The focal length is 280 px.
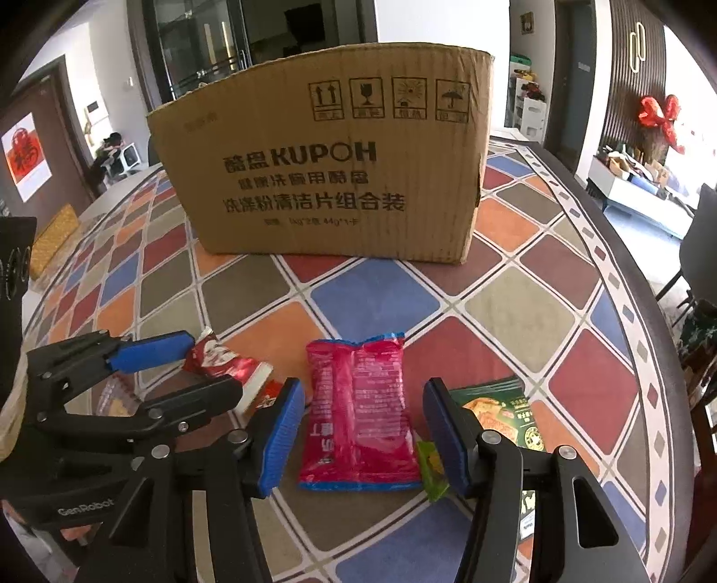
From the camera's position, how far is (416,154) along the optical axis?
131 mm

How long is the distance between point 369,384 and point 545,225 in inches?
9.32

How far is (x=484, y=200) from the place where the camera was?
25.6 cm

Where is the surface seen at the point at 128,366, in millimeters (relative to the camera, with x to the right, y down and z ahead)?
(-138, 34, 117)

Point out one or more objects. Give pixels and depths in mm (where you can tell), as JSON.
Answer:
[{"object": "small lime packet", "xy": [433, 467], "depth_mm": 107}, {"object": "small red wrapper", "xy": [269, 393]}, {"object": "pink snack bag", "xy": [359, 413], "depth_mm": 121}, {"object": "brown KUPOH cardboard box", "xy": [332, 180], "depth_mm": 155}, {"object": "green packet", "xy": [502, 413], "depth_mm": 112}]

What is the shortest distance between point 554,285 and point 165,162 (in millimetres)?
317

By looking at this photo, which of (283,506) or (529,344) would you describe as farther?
(529,344)

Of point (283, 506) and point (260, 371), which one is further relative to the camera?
point (260, 371)

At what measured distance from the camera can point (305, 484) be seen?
10.6cm

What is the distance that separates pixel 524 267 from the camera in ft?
0.629

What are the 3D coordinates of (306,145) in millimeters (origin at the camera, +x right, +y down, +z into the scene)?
(-32, -94, 137)

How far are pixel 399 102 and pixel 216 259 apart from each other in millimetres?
206

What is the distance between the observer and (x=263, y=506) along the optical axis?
0.108m

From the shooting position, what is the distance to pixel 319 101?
0.113m

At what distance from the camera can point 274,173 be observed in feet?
0.509

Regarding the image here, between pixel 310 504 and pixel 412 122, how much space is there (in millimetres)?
197

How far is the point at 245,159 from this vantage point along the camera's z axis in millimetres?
148

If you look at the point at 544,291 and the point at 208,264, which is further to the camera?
the point at 208,264
